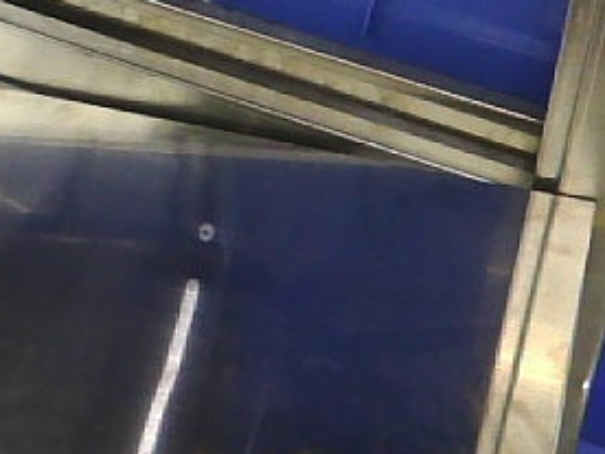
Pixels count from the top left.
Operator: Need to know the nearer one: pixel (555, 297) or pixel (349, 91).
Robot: Pixel (555, 297).
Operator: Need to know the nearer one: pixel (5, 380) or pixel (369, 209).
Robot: Pixel (5, 380).
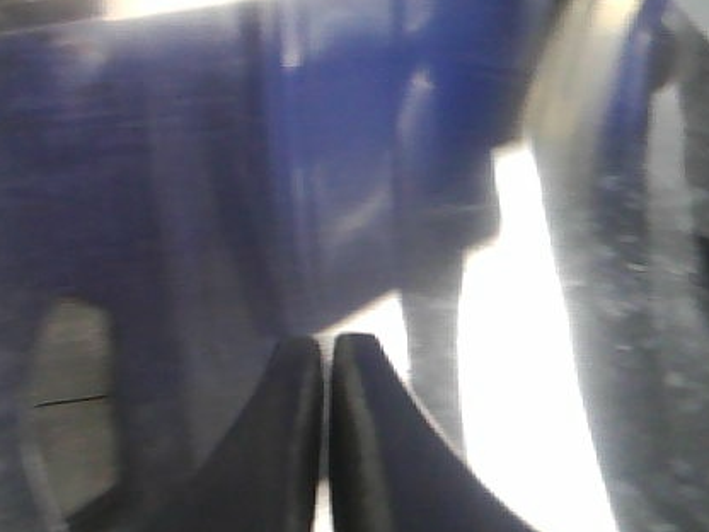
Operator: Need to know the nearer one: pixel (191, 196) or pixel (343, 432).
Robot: Pixel (343, 432).
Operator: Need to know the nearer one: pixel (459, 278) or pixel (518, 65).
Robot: Pixel (459, 278).
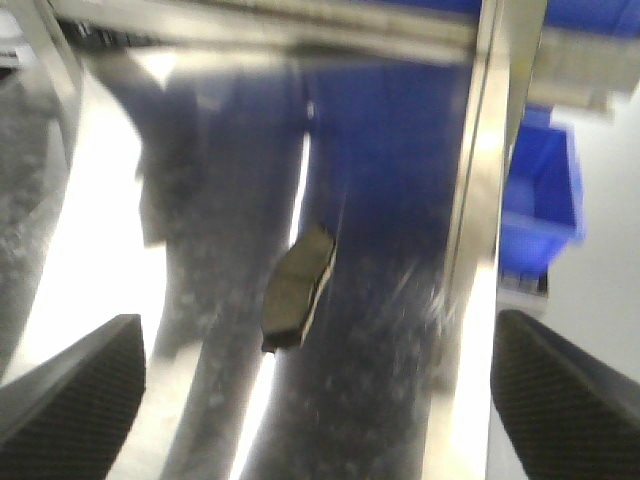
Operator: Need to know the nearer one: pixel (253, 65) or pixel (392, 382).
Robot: Pixel (392, 382).
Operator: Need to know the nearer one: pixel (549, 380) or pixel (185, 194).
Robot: Pixel (549, 380).
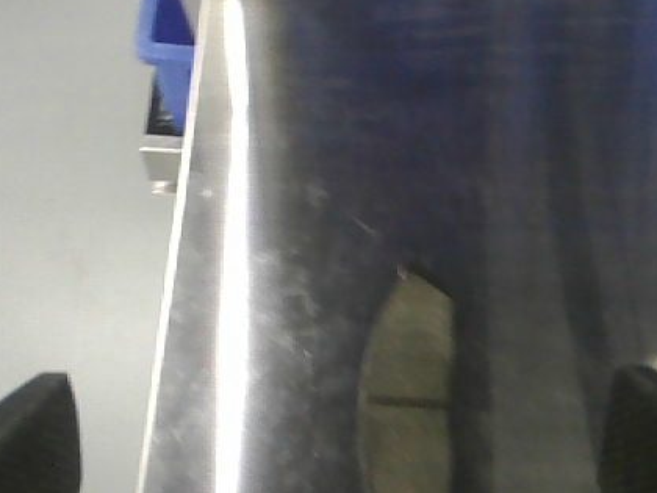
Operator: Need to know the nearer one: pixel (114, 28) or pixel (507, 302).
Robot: Pixel (507, 302).
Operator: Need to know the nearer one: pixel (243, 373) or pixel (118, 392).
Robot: Pixel (243, 373).
